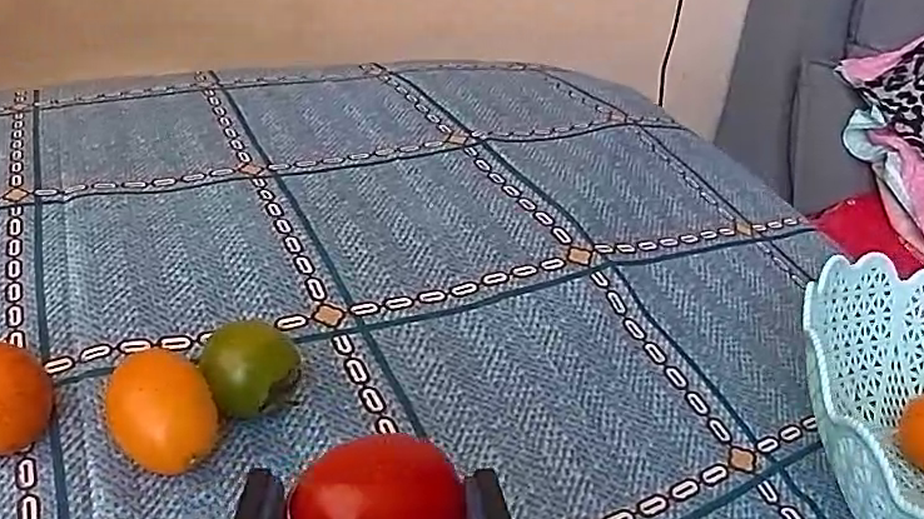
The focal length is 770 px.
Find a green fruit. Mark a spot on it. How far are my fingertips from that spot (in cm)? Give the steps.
Where the fingertips would meet: pixel (363, 504), depth: about 13.1 cm
Green fruit: pixel (246, 359), depth: about 25.3 cm
Forward = object depth - fingertip depth = 25.3 - 13.1 = 12.2 cm
Right of the fingertips: about -3.9 cm
Down from the fingertips: about -1.6 cm
Straight-line distance = sqrt(forward^2 + right^2 + down^2) = sqrt(12.2^2 + (-3.9)^2 + (-1.6)^2) = 12.9 cm
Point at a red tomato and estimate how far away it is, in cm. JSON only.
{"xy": [377, 512], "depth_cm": 11.0}
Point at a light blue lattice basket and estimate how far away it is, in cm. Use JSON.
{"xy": [885, 343], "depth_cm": 29.4}
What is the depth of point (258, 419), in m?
0.268
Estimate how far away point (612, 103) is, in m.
0.512
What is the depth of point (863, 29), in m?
1.264
